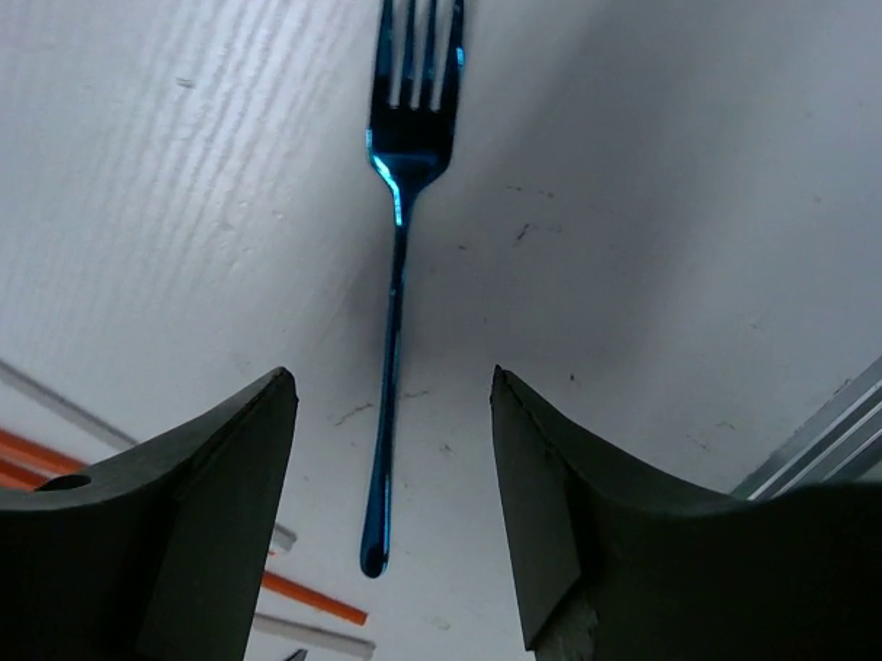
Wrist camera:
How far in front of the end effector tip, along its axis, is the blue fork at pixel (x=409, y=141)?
0.055 m.
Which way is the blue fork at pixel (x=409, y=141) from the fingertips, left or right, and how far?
Right by 0.004 m.
